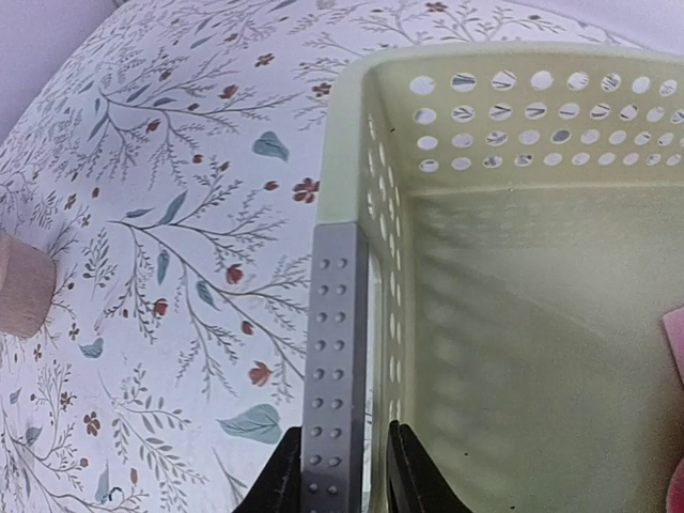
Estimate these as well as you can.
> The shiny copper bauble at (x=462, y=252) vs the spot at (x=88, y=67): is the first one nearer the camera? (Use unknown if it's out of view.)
unknown
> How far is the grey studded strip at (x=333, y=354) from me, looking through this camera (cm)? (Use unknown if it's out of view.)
Depth: 7.5 cm.
